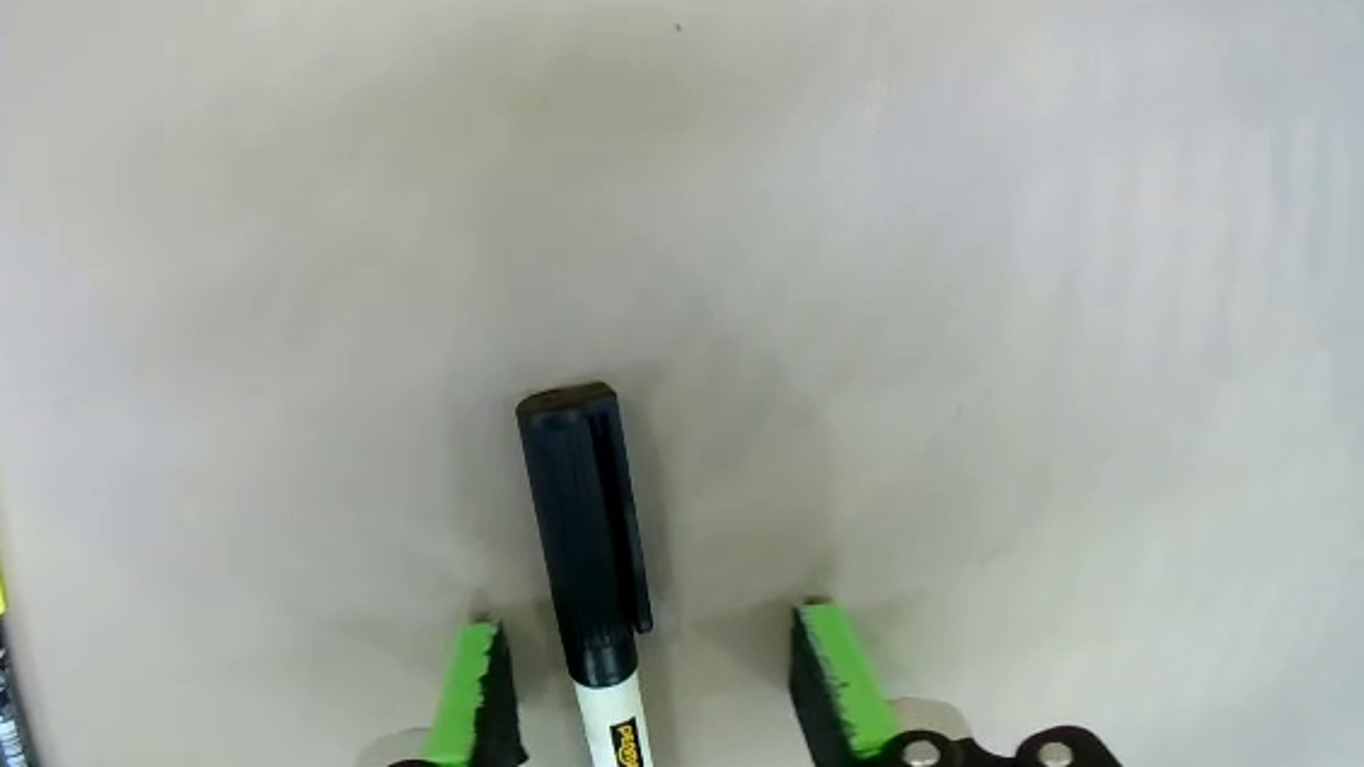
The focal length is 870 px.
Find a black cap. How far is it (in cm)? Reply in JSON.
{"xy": [571, 427], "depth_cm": 13.4}
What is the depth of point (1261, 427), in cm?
13.9
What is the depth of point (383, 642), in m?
0.16
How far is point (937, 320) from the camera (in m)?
0.14
